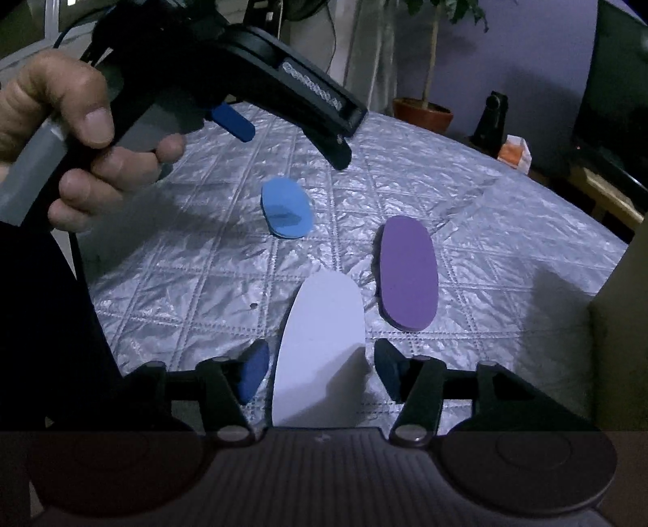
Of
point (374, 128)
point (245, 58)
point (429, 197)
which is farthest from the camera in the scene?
point (374, 128)

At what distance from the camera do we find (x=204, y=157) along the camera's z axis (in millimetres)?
396

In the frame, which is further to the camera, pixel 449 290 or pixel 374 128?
pixel 374 128

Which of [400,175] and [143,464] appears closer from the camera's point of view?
[143,464]

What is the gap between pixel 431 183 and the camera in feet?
1.237

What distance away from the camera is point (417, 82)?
1227 mm

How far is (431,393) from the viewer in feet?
0.247

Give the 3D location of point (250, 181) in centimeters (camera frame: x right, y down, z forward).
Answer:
(-8.3, -11.3, 34.1)

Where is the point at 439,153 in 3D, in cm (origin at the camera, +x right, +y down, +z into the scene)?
(21.2, -22.1, 48.1)

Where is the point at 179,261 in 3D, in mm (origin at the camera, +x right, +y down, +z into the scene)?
(-118, -13, 233)

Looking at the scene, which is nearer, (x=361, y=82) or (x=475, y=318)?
(x=475, y=318)

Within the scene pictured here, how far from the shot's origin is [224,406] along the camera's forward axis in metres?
0.069

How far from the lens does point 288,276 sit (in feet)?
0.753

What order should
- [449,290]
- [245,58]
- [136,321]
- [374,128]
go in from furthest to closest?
[374,128]
[449,290]
[136,321]
[245,58]

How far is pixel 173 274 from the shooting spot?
0.730 ft

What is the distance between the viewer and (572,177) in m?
0.671

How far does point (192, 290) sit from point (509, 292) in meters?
0.267

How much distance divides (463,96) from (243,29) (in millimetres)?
1433

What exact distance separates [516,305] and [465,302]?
5.4cm

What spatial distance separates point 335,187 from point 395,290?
0.173 m

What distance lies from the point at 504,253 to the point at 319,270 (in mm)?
202

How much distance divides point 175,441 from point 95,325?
184 mm

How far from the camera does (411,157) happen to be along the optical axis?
445 millimetres
